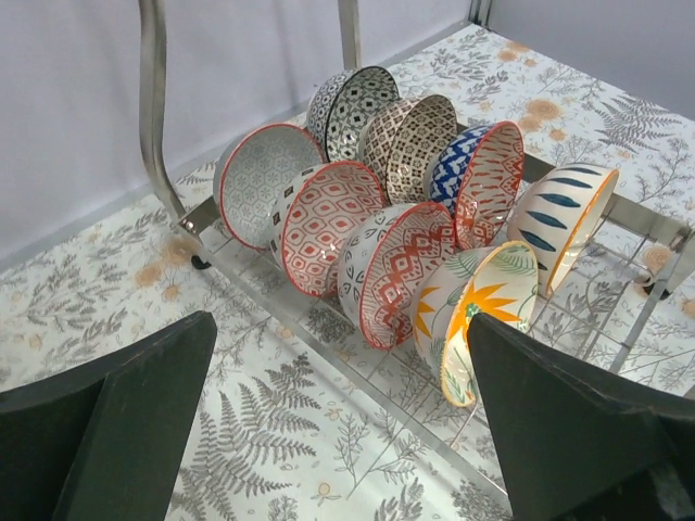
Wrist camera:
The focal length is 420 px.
what depth is point x=349, y=227 at
Answer in centimetres.
Answer: 40.5
Is point x=585, y=282 nearer than 30 cm to the camera or not? Write 1 for yes and 0 for no.
Answer: 0
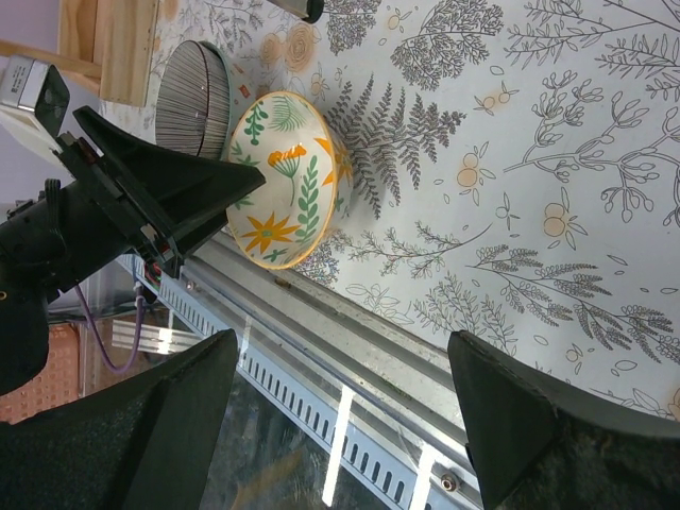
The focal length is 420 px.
what depth is point x=487, y=84 at
Answer in centimetres.
Answer: 23.8
Is point x=339, y=372 nearer than 70 cm to the camera or not? Write 1 for yes and 0 for no.
Answer: 1
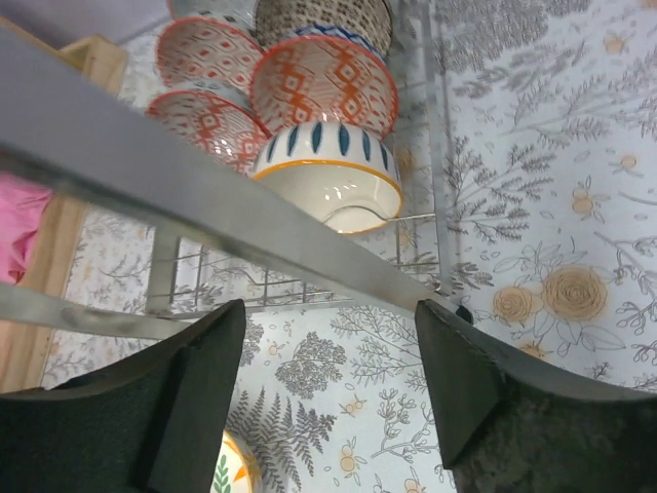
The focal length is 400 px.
what depth is point x=525, y=457 at
Answer in centimetres.
Answer: 6.5
Is point x=74, y=148 nearer than 10 cm to the camera or not? Write 1 for yes and 0 for no.
Answer: 1
